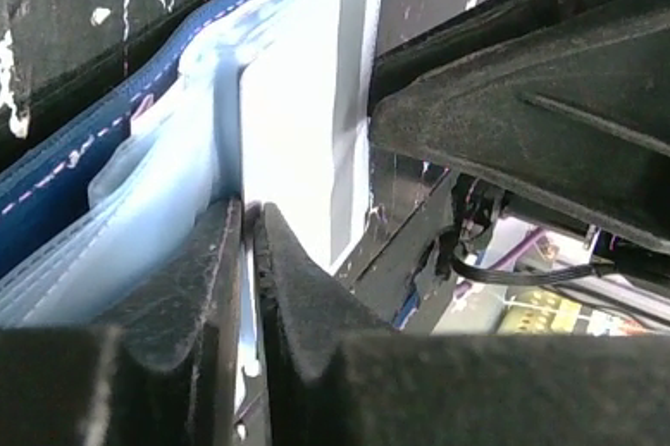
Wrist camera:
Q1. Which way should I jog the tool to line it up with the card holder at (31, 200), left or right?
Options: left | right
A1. left

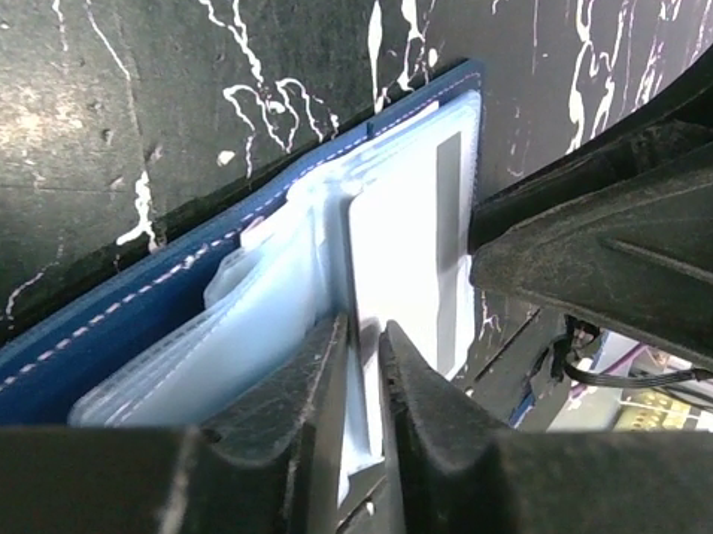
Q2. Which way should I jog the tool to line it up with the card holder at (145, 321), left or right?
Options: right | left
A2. left

